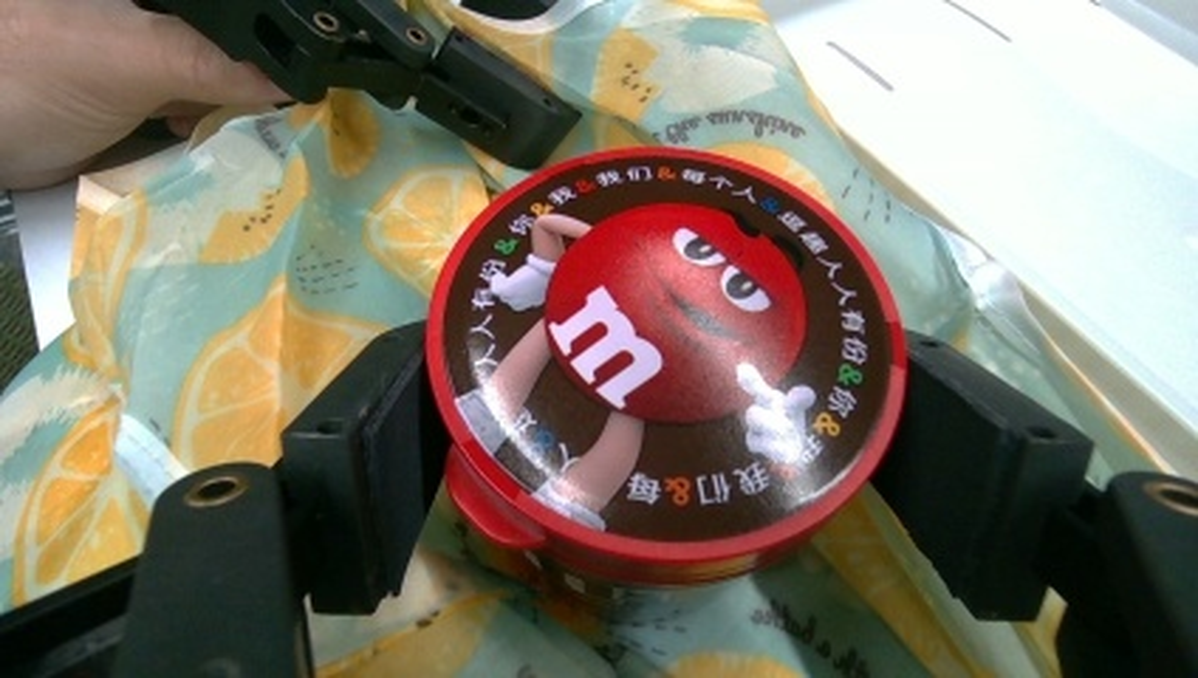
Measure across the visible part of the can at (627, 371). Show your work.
Actual size ≈ 5.4 cm
Edges: (437, 399), (902, 332)
Apparent size = sqrt((902 - 437)^2 + (399 - 332)^2) = 470 px
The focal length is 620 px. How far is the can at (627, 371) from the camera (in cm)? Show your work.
Depth = focal length * actual size / apparent size = 620 * 5.4 / 470 = 7.1 cm
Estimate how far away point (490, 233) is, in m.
0.078
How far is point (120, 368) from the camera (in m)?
0.125
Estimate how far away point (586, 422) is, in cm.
6.6
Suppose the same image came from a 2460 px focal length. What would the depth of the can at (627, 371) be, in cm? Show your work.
Depth = focal length * actual size / apparent size = 2460 * 5.4 / 470 = 28.3 cm
